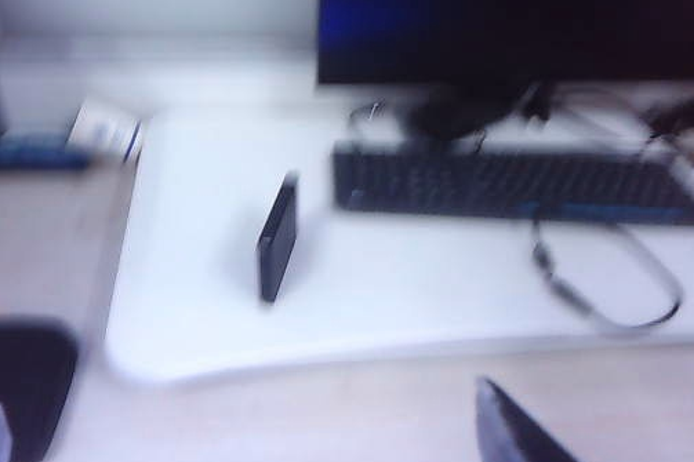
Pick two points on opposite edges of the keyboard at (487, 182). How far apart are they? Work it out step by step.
Real size ≈ 42.6 cm
Endpoints: (335, 177), (688, 190)
Size in pixels = √((688 - 335)² + (190 - 177)²) = 353 px
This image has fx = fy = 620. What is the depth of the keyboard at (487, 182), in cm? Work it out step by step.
Depth = focal length · real size / size in pixels = 620 · 42.6 / 353 = 74.8 cm
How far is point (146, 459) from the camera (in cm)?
53.1
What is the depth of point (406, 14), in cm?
78.7
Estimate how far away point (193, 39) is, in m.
0.902
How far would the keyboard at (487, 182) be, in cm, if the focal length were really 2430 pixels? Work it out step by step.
Depth = focal length · real size / size in pixels = 2430 · 42.6 / 353 = 293.3 cm
